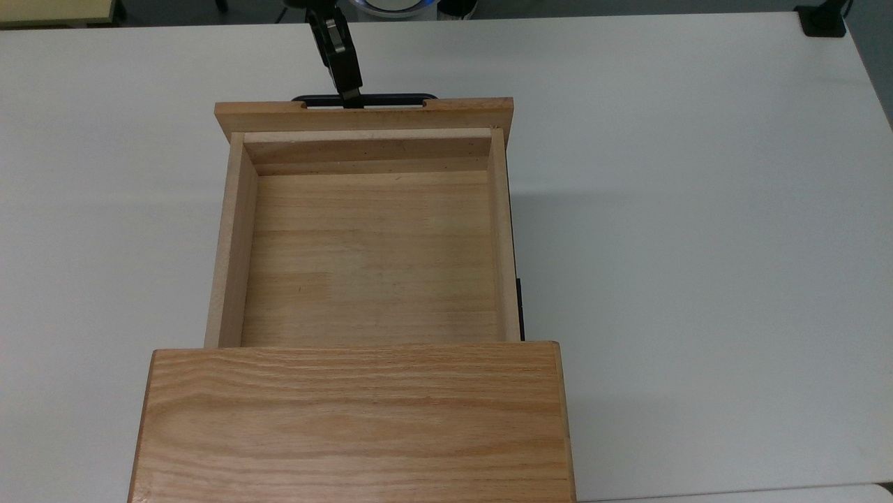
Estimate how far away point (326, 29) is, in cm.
59.2
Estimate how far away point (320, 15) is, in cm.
58.8
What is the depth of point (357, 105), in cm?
66.9
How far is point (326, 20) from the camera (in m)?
0.593
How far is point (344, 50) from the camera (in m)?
0.588
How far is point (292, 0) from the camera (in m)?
0.584
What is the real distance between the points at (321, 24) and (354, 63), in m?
0.046
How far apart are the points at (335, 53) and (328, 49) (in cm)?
0.7
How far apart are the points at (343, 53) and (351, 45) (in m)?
0.010
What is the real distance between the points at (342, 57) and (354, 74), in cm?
3.8
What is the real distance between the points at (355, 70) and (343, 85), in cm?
2.4
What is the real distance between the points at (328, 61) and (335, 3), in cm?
6.4
